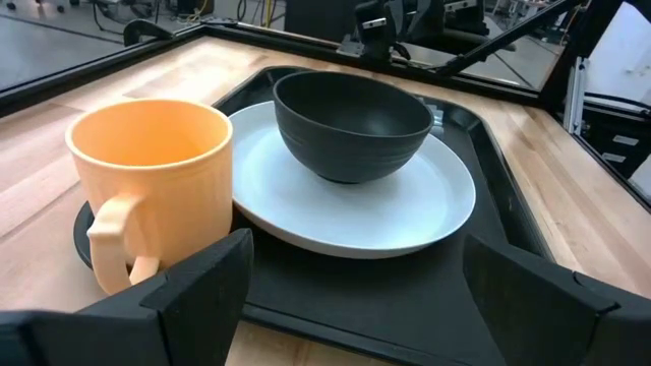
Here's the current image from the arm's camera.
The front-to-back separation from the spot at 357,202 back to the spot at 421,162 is 3.3 in.
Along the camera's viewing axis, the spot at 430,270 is 11.4 in out.
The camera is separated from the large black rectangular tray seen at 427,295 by 10.6 in.
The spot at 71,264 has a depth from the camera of 9.0 in.
